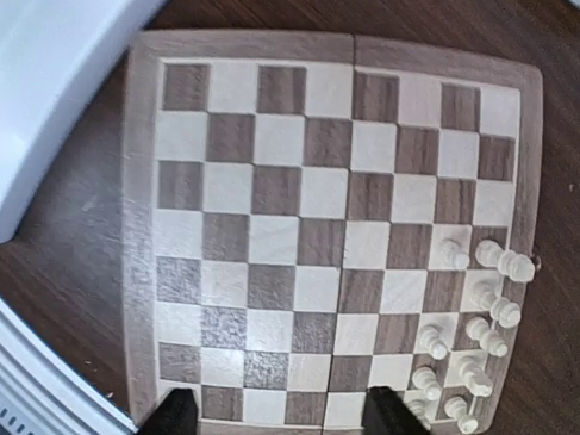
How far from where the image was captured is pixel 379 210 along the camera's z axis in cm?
24.8

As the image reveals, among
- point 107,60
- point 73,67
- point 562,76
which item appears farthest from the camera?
point 562,76

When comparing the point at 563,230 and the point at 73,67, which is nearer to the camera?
the point at 73,67

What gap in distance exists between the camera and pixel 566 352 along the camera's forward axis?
0.986 ft

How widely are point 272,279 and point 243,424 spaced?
116mm

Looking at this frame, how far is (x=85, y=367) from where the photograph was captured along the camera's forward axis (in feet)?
0.932

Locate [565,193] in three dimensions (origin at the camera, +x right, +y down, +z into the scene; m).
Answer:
(0.225, -0.016, 0.278)

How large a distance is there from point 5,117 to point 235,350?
0.245 m

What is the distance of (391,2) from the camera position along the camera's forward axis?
0.253 metres

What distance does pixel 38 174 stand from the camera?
9.88 inches

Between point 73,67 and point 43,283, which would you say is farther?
point 43,283

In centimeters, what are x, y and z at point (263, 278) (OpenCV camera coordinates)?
(-1.6, 3.8, 25.2)

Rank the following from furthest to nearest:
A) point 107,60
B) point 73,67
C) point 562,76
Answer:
point 562,76 > point 107,60 > point 73,67

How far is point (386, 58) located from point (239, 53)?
9.1 cm

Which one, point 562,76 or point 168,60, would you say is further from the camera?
point 562,76

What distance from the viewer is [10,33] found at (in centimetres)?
24.0

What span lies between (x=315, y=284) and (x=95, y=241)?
0.159 metres

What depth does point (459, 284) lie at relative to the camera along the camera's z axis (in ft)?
0.847

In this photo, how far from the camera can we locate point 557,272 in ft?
0.944

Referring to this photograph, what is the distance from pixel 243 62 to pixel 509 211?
0.203 m

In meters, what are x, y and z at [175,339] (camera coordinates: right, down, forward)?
(-0.076, 0.082, 0.257)

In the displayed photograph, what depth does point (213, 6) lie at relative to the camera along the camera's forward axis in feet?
0.818

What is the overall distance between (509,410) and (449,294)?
16.2 cm
